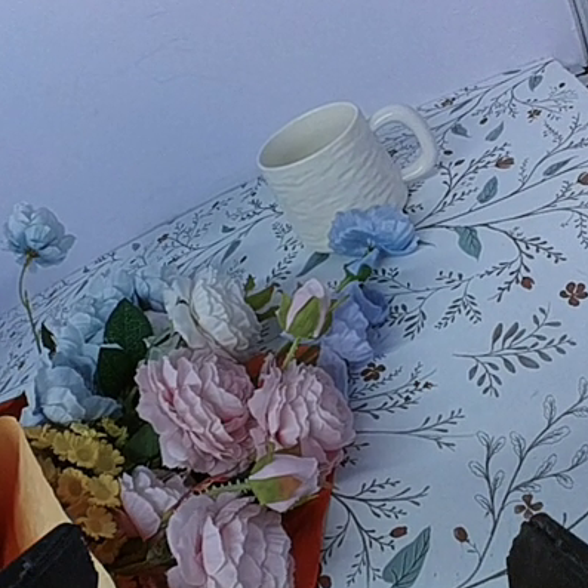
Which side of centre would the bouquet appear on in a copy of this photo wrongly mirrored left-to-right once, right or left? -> Right.
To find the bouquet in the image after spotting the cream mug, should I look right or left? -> Left.
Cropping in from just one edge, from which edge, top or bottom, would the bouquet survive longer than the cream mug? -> Top.
